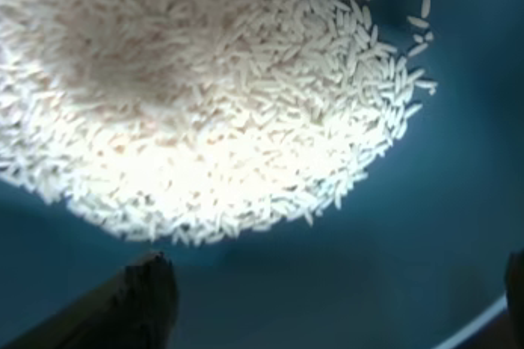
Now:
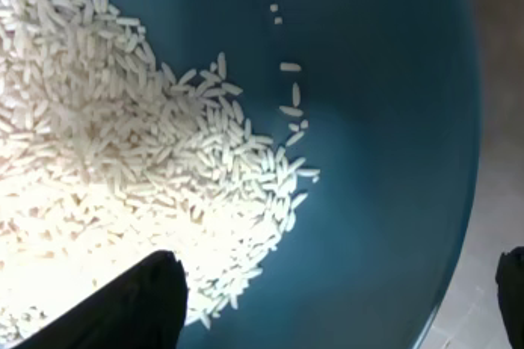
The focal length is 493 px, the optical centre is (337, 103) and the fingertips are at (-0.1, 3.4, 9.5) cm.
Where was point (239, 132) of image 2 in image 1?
[365, 37]
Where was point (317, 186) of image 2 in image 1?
[433, 98]
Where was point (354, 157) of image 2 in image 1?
[474, 76]
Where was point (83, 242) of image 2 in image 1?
[205, 133]
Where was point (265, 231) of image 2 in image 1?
[375, 138]
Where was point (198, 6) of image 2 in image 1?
out of view
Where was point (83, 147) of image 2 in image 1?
[216, 37]
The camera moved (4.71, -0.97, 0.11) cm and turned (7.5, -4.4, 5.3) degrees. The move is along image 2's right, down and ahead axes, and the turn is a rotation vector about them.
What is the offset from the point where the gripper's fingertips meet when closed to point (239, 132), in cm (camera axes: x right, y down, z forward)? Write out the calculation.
In image 1: (365, 37)
Lens distortion: small
Corrected for the turn = (365, 37) rotated by (-7.5, 4.4, -5.3) degrees = (400, 98)
Disparity in x = 400 - 239 = 161 px
Pixels from centre = 400 - 337 = 63 px
Depth = (focal length * move right - pixels from centre * move ahead) / disparity = (493 * 4.71 - 63 * 0.11) / 161 = (2322.03 - 6.93) / 161 = 2315.1 / 161 = 14.4 cm
Right of the camera = (x - centre x) * depth / focal length = (239 - 337) * 14.4 / 493 = -2.9 cm
Down from the camera = (y - centre y) * depth / focal length = (132 - 103) * 14.4 / 493 = 0.8 cm
From the fingertips = (right, down, depth) - fingertips = (-2.9, 0.8, 14.4) - (-0.1, 3.4, 9.5) = (-2.8, -2.6, 4.9) cm
Between the fingers? no
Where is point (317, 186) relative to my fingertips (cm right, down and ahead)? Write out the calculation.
In image 1: (433, 98)
Lens distortion: small
Corrected for the turn = (433, 98) rotated by (-7.5, 4.4, -5.3) degrees = (476, 152)
Disparity in x = 476 - 317 = 159 px
Pixels from centre = 476 - 337 = 139 px
Depth = (focal length * move right - pixels from centre * move ahead) / disparity = (493 * 4.71 - 139 * 0.11) / 159 = (2322.03 - 15.29) / 159 = 2306.74 / 159 = 14.5 cm
Right of the camera = (x - centre x) * depth / focal length = (317 - 337) * 14.5 / 493 = -0.6 cm
Down from the camera = (y - centre y) * depth / focal length = (186 - 103) * 14.5 / 493 = 2.4 cm
From the fingertips = (right, down, depth) - fingertips = (-0.6, 2.4, 14.5) - (-0.1, 3.4, 9.5) = (-0.5, -1.0, 5.0) cm
Between the fingers? no
